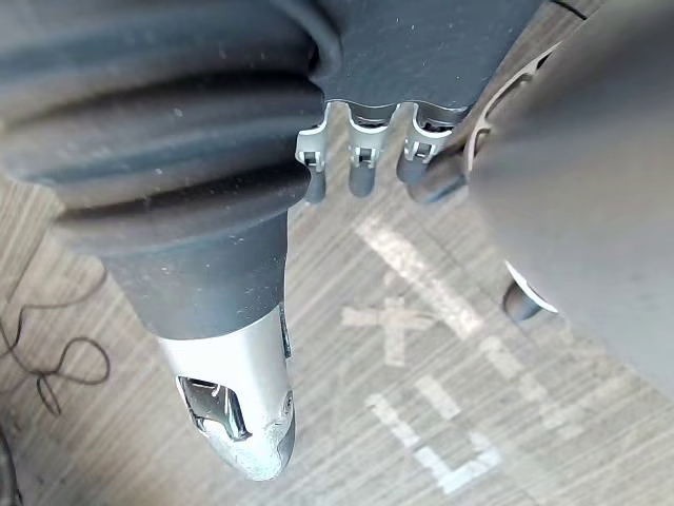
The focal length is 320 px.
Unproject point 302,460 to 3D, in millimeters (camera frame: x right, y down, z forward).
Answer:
(-71, 500, 820)

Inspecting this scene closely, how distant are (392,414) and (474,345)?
249 millimetres

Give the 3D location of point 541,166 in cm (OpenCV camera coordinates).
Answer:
(8.5, -4.0, 12.9)

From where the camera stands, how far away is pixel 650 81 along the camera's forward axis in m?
0.090

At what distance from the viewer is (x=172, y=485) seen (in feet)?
3.076

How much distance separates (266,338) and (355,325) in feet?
2.050

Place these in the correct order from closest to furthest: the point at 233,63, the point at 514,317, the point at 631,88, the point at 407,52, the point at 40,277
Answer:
1. the point at 233,63
2. the point at 407,52
3. the point at 631,88
4. the point at 514,317
5. the point at 40,277

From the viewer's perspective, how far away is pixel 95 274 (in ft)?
2.548

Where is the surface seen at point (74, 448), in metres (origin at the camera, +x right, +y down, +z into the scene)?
(-0.789, 0.563, 0.967)

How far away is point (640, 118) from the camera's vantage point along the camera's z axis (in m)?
0.092

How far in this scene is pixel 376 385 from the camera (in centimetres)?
72.1

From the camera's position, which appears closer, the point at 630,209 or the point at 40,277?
the point at 630,209

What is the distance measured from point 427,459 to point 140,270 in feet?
2.850

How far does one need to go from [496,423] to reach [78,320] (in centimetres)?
104.4

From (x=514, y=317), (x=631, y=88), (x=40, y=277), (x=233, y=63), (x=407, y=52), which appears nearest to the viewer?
(x=233, y=63)

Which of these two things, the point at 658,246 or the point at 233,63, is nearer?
the point at 233,63

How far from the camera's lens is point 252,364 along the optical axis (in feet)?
0.257

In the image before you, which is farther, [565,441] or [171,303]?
[565,441]

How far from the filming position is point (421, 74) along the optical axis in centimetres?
8.5

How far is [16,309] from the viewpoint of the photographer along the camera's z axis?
0.854 m

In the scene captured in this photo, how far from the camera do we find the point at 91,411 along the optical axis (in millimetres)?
910

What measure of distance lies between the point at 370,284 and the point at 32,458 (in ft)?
4.153

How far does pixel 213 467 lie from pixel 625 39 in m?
1.096
